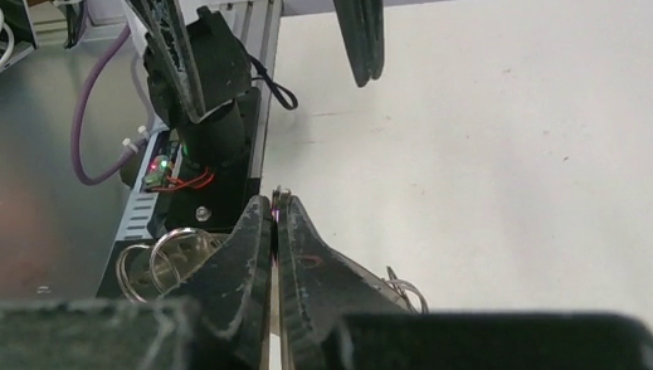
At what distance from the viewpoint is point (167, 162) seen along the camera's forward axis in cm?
53.8

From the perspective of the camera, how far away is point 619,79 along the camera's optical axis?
1.823 feet

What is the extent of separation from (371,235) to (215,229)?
0.13 metres

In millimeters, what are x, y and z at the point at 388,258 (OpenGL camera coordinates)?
(47, -57, -436)

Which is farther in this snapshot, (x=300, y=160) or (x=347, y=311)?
(x=300, y=160)

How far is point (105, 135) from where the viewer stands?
1.905 feet

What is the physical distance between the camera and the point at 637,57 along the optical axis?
57.7 cm

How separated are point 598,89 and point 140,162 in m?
0.46

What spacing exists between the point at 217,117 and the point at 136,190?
11.4cm

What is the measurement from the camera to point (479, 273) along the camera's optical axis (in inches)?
16.55

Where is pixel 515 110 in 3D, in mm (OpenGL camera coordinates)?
(182, 74, -540)

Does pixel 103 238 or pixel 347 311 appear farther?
pixel 103 238

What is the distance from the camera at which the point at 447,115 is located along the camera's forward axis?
0.55 m

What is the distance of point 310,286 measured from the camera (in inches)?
3.37

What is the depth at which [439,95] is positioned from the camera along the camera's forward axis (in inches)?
22.36

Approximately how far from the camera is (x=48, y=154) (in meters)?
0.57

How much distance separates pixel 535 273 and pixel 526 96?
209 mm

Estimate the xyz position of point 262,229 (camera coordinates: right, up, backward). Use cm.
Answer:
(-1.4, -0.9, -11.5)

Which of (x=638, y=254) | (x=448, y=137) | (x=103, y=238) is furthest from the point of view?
(x=448, y=137)

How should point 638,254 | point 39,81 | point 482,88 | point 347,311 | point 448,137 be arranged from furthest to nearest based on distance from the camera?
point 39,81 > point 482,88 > point 448,137 > point 638,254 > point 347,311

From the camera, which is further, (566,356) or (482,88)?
(482,88)

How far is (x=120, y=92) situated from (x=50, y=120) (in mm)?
85

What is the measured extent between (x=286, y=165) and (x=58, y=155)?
0.836 feet
